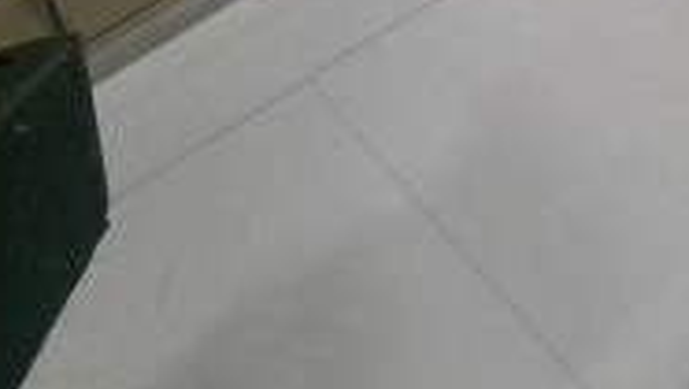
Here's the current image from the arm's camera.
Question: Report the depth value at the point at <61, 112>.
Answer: 3.3 in

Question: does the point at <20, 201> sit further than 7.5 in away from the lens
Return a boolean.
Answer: false

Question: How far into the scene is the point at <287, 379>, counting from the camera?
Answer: 5.5 in

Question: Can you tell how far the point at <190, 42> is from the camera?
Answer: 6.6 in

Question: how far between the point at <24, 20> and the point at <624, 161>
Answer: 4.7 in

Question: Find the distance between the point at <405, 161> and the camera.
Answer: 6.3 in

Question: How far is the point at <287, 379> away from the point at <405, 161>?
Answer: 1.9 in

